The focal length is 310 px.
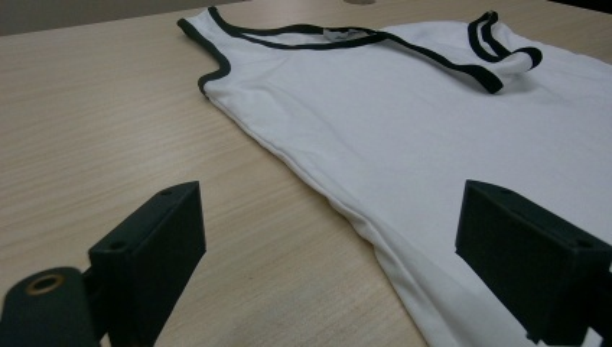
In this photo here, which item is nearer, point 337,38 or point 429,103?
point 429,103

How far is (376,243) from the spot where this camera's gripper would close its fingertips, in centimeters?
4.4

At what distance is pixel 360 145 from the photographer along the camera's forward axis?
196 mm

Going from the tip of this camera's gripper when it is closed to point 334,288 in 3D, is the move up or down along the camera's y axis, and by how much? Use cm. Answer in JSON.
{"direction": "down", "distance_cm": 4.0}

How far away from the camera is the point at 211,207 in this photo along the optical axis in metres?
0.16

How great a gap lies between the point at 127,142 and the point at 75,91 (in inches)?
3.95

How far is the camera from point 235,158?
193 mm

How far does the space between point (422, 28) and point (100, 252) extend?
15.20 inches

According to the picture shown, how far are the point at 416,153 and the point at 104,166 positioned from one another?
0.19 m

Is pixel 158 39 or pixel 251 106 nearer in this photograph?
pixel 251 106

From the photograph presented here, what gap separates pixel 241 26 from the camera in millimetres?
379

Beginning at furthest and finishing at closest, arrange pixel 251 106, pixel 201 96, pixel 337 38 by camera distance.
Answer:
1. pixel 337 38
2. pixel 201 96
3. pixel 251 106

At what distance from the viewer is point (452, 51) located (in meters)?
0.31

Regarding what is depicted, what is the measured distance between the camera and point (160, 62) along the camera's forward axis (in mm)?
298

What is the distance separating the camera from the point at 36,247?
14.3cm

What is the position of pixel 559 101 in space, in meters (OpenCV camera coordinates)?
(0.196, -0.056, 0.241)

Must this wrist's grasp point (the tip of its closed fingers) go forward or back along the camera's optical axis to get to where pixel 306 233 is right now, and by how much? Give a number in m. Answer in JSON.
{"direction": "forward", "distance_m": 0.037}

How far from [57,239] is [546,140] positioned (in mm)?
285

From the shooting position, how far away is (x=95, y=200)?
0.17 m

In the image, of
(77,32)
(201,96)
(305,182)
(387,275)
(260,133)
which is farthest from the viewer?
(77,32)

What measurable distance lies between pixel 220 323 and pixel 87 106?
0.21 metres

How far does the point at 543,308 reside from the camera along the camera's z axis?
0.224 ft

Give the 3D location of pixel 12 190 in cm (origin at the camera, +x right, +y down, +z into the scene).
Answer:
(-16.2, 0.9, 17.1)

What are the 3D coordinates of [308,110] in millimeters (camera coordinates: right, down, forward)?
(1, -45, 223)

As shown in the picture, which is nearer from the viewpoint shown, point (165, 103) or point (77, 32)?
point (165, 103)

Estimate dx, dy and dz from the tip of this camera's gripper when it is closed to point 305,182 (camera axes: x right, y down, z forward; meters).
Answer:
(-0.010, -0.002, 0.063)

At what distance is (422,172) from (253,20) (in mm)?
319
